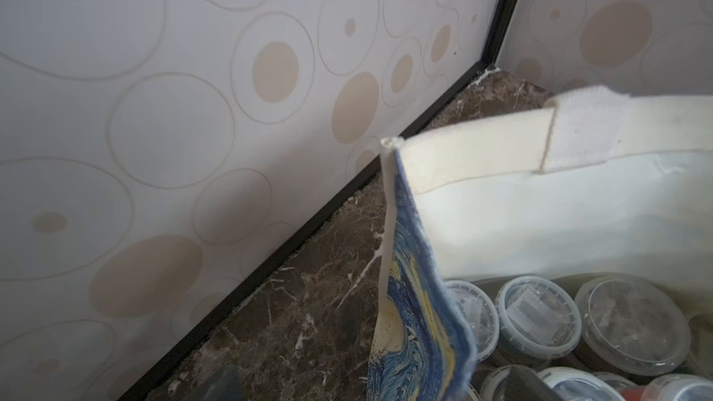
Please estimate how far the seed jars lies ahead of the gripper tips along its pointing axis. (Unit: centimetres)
roughly 11.8 centimeters
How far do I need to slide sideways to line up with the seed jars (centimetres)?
right: 14.3 centimeters
